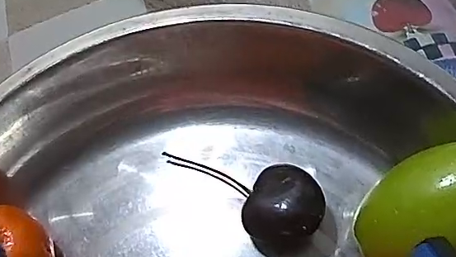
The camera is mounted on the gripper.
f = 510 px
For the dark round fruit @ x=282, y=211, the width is 25 mm.
